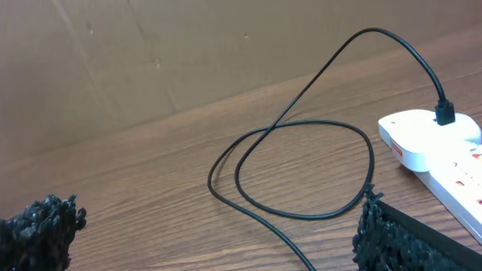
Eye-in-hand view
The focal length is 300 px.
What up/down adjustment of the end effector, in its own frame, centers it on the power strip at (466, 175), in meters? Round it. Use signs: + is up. -0.09
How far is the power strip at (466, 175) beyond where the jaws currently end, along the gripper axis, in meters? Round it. 0.14
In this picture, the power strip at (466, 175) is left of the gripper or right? right
